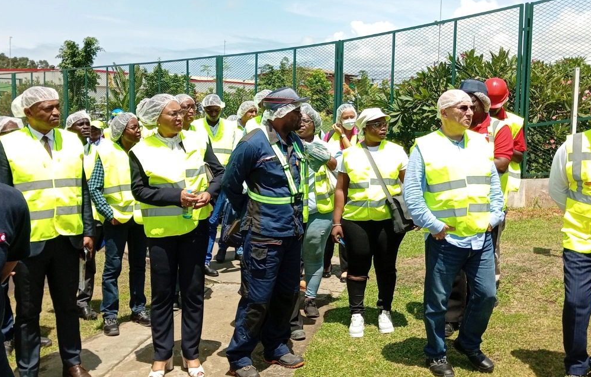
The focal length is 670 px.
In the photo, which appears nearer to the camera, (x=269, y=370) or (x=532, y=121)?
(x=269, y=370)

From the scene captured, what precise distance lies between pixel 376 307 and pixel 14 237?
460 cm

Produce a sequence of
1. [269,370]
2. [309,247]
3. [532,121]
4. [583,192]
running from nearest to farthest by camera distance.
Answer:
[583,192], [269,370], [309,247], [532,121]

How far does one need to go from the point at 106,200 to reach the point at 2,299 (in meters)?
4.00

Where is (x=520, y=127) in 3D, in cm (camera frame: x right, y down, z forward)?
(204, -55, 604)

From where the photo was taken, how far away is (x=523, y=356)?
17.3ft

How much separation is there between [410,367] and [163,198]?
231 cm

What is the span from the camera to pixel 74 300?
16.8ft

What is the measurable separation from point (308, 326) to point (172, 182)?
2219mm

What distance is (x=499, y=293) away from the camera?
6884 millimetres

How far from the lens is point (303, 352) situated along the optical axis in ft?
19.0

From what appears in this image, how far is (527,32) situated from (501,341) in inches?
296

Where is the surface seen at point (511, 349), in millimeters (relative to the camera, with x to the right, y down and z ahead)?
(1775, 1322, 5444)

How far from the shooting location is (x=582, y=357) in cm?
452

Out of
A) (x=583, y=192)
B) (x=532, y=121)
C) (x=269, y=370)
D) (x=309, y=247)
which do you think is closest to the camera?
(x=583, y=192)

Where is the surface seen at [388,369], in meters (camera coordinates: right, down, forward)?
(0.72, 1.41, 5.15)

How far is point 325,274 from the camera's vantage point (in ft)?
28.1

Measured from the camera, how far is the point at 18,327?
4914 millimetres

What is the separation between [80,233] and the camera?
510 centimetres

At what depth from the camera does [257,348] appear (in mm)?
5952

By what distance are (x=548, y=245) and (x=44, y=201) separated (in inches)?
257

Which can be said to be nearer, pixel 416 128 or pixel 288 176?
pixel 288 176
